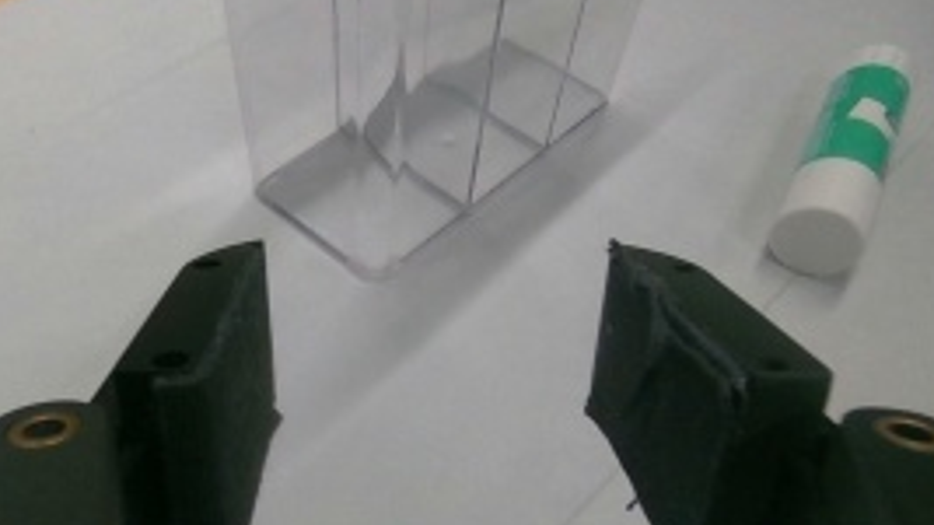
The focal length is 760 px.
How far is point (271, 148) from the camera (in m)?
0.225
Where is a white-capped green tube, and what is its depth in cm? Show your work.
Position in the image: (820, 229)
Endpoints: (811, 144), (882, 174)
Span in pixels = √((882 − 811)² + (174 − 144)²) = 77 px
True span ≈ 2.2 cm
Depth = focal length × true span / span in pixels = 760 × 2.2 / 77 = 21.7 cm
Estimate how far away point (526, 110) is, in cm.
23.1
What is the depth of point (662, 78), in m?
0.286
